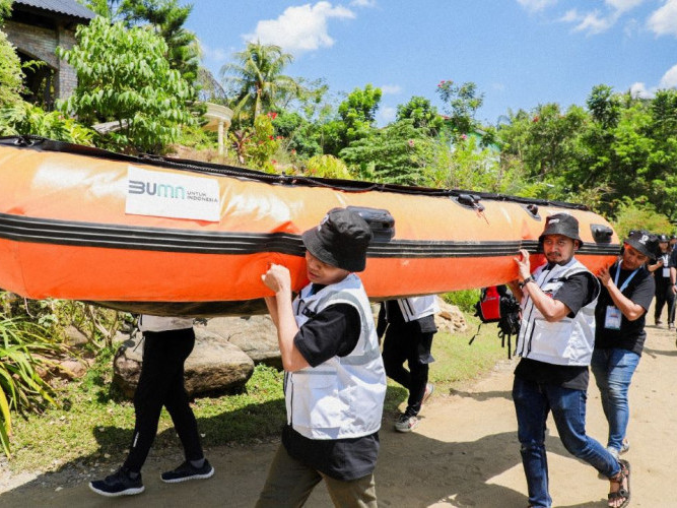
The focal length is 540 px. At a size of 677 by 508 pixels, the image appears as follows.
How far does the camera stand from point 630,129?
22.5 metres

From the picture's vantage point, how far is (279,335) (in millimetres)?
2145

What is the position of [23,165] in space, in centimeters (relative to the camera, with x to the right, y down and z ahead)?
(-116, -33, 199)

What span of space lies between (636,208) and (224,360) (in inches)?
799

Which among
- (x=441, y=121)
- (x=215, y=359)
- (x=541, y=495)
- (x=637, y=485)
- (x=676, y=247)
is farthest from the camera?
(x=441, y=121)

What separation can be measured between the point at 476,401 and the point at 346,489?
3787mm

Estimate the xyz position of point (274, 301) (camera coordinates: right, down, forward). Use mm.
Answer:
(-285, 210, 2422)

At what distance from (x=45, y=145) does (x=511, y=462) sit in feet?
12.6

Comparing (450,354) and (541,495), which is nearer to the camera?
(541,495)

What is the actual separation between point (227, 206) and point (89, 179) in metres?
0.54

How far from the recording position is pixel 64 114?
28.3 feet

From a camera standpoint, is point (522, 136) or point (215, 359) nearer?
point (215, 359)

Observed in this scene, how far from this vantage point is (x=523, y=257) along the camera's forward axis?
3.55 m

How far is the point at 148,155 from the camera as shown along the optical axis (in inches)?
95.9

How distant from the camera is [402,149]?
62.0ft

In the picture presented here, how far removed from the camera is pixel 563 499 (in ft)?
12.1

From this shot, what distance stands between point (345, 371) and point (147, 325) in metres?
1.56

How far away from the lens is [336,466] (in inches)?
85.8

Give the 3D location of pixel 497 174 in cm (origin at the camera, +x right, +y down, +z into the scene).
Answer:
(385, -193, 1317)

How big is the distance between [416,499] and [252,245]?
227cm

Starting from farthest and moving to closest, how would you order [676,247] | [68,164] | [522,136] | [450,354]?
1. [522,136]
2. [676,247]
3. [450,354]
4. [68,164]

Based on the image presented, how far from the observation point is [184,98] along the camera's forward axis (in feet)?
29.3
